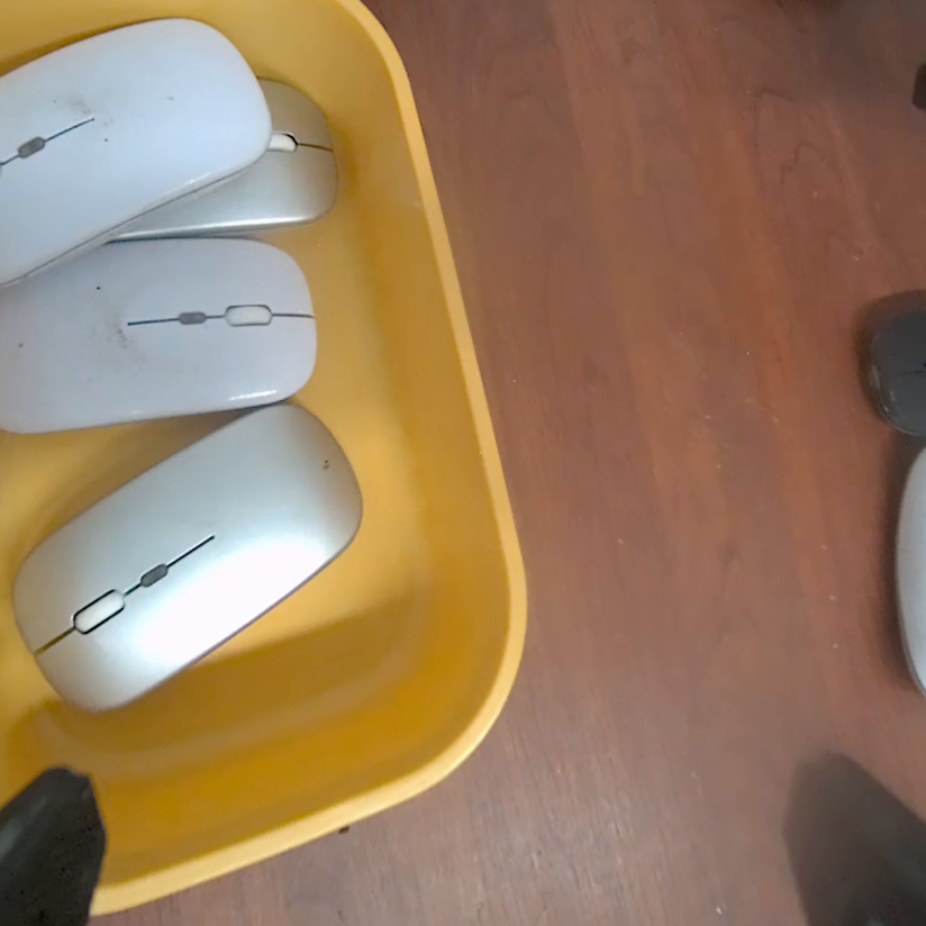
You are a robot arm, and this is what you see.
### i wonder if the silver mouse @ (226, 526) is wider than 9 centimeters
no

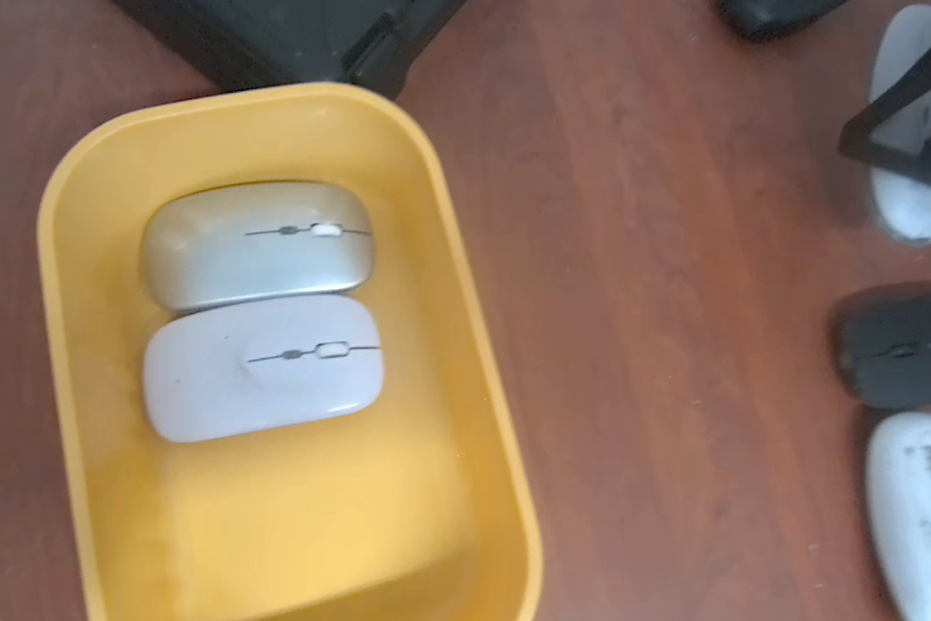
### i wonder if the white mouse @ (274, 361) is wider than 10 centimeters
no

